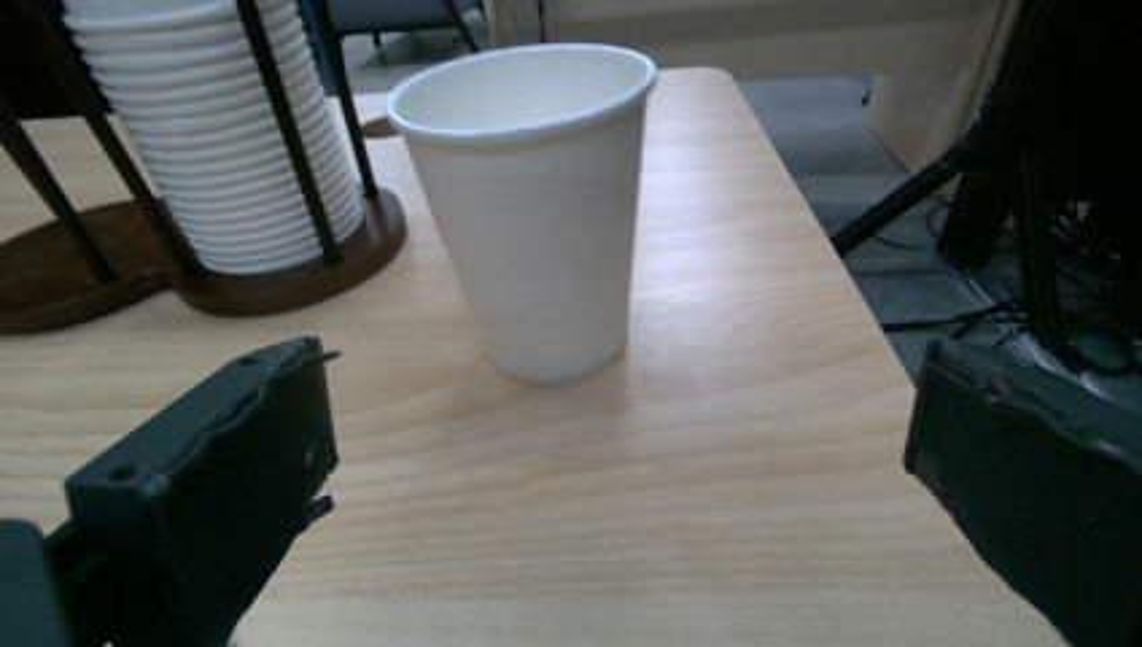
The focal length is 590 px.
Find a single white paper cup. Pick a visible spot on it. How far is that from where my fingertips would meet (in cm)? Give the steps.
Where the fingertips would meet: at (615, 357), depth ~ 11.2 cm
Single white paper cup: at (529, 203), depth ~ 14.8 cm
Forward = object depth - fingertip depth = 14.8 - 11.2 = 3.6 cm
Right of the fingertips ~ -1.9 cm
Down from the fingertips ~ -3.7 cm
Distance = sqrt(forward**2 + right**2 + down**2) = sqrt(3.6**2 + (-1.9)**2 + (-3.7)**2) = 5.5 cm
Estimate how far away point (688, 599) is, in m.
0.137
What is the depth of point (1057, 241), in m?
1.158
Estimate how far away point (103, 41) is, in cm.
19.3
